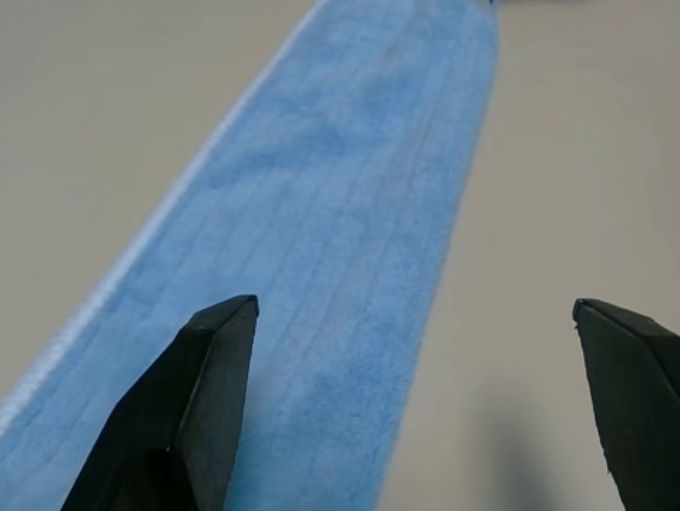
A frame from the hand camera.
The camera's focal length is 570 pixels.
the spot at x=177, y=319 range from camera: 19.8 centimeters
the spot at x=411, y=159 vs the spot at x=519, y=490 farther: the spot at x=411, y=159
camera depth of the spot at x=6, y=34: 39.1 centimeters
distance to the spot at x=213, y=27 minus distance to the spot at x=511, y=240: 14.7 centimeters
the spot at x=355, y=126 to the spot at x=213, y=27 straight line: 16.0 centimeters
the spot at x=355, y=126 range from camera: 25.5 centimeters
